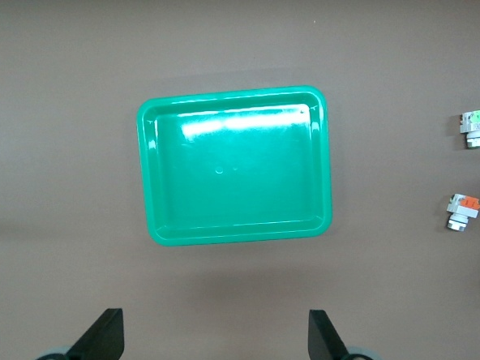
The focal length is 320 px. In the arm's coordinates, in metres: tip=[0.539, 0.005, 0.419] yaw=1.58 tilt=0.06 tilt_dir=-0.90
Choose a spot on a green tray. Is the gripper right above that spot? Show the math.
Green tray: pixel (235, 162)
Going straight down, the gripper lands at: (242, 202)
Error right in the image ≈ -0.011 m
Error up in the image ≈ 0.075 m
Image right, in the arm's axes = (cos(yaw), sin(yaw)) = (cos(1.58), sin(1.58)) = (-0.009, 1.000)
Image up, in the arm's axes = (-sin(yaw), cos(yaw)) = (-1.000, -0.009)
Move = error right × image right + error up × image up = -0.011 × (-0.009, 1.000) + 0.075 × (-1.000, -0.009) = (-0.075, -0.012) m
New position = tip + move = (0.539, 0.005) + (-0.075, -0.012) = (0.464, -0.007) m
Distance to move = √((-0.075)² + (-0.012)²) = 0.076 m
Lined up (within 0.02 m)? 0.076 ≥ 0.02, so no
